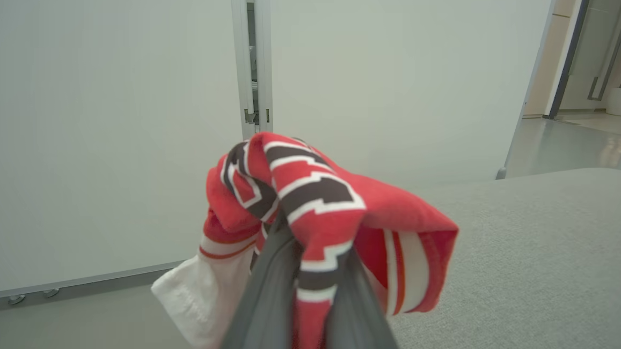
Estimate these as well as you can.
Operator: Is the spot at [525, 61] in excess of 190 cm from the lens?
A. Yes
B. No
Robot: B
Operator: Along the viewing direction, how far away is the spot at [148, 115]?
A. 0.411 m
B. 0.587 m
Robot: B
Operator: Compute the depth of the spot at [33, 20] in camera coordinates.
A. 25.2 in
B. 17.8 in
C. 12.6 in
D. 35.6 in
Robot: B
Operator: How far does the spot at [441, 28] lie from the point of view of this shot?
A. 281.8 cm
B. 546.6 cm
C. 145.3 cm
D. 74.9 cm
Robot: D
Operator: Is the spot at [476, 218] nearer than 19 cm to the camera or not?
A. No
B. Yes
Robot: A
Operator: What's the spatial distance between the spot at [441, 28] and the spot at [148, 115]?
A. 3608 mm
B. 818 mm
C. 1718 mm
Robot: B
